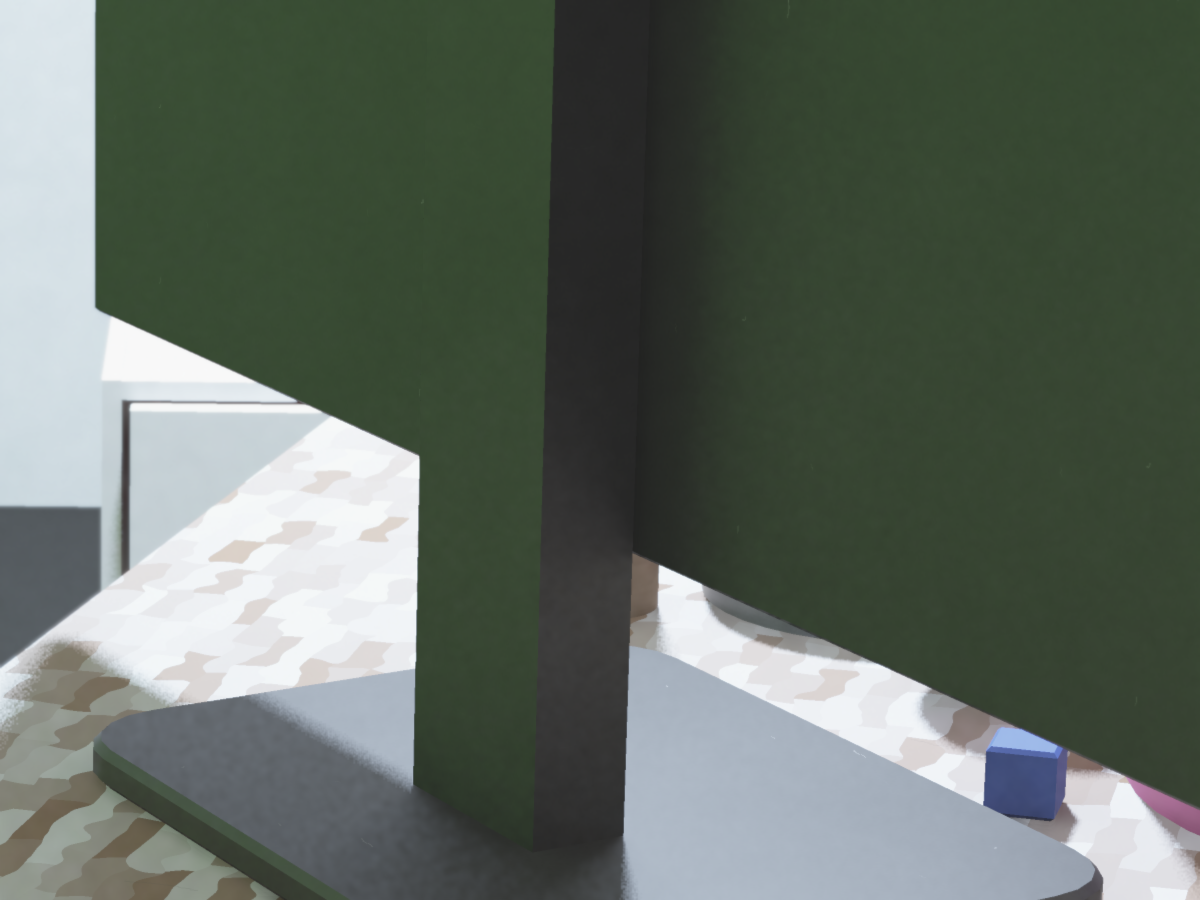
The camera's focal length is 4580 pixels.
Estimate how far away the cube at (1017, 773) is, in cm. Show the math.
Physical size: about 2.0 cm
Edge pixels: (985, 770), (1065, 778)
Size in pixels = sqrt((1065 - 985)^2 + (778 - 770)^2) = 80 px
Distance from the camera = focal length * physical size / size in pixels = 4580 * 2.0 / 80 = 114.5 cm
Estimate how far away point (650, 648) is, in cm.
124.9
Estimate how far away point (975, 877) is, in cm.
104.9
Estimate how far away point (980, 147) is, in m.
0.93
